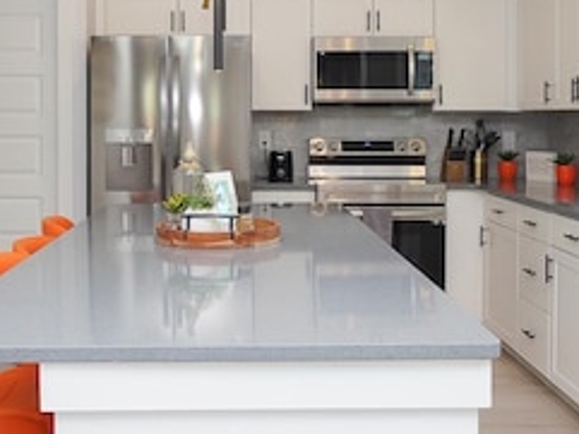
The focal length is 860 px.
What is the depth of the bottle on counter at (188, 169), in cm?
298.0
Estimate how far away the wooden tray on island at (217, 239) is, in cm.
265.8
